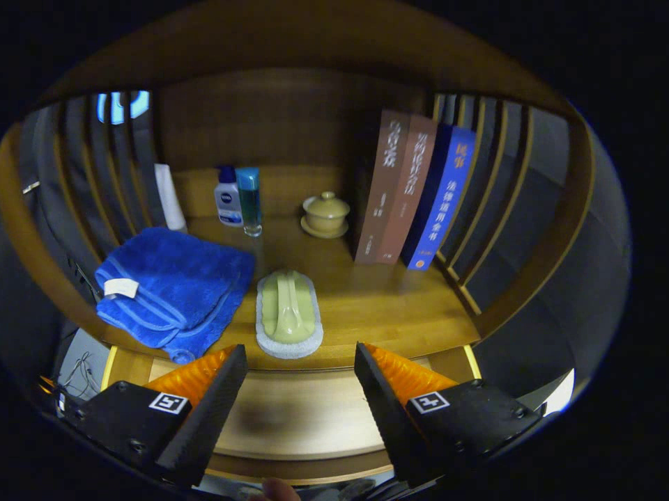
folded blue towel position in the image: (174,291)
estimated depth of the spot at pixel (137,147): 238 mm
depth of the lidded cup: 380 mm
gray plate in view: no
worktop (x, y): (382,306)
